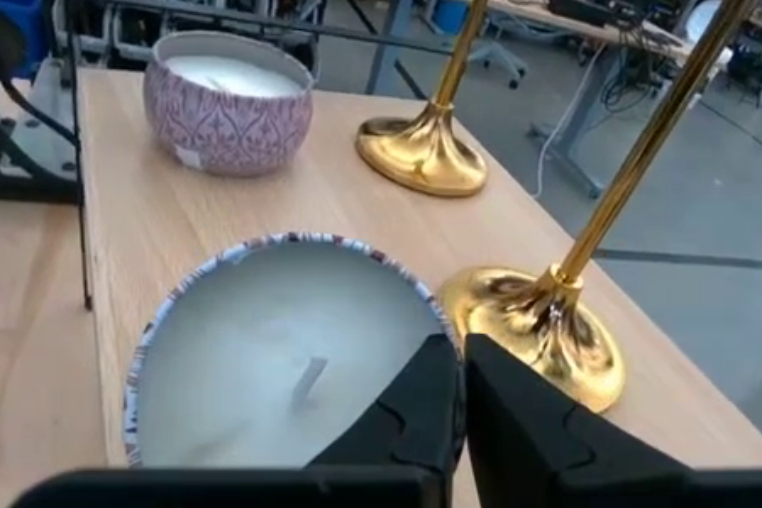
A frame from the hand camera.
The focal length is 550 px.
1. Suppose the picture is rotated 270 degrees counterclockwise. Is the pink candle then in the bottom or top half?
Top
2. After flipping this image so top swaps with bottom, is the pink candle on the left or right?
Left
